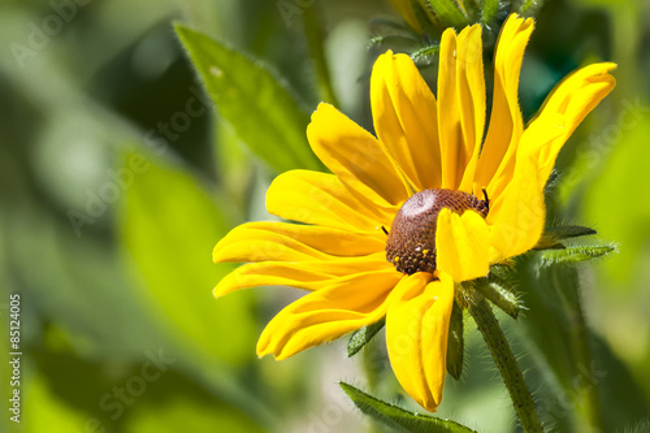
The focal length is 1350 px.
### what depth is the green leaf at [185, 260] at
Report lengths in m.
0.340 metres

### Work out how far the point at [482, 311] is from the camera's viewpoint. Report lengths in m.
0.206 metres

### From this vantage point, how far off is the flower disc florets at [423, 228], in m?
0.223 metres

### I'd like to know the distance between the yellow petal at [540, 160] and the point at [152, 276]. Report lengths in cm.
15.5 centimetres

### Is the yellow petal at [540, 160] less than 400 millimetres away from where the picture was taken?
Yep

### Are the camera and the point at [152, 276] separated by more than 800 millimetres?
Nope

